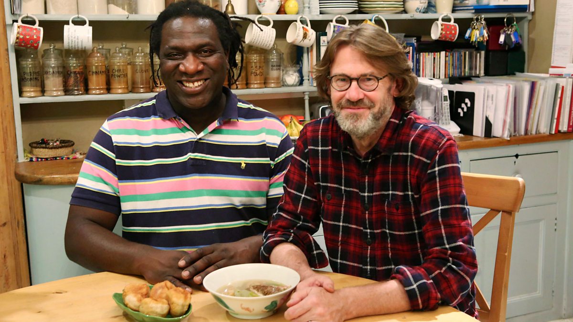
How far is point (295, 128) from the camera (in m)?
2.891
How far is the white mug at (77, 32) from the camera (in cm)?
252.5
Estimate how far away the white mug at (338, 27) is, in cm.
292.2
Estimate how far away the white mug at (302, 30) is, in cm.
288.9
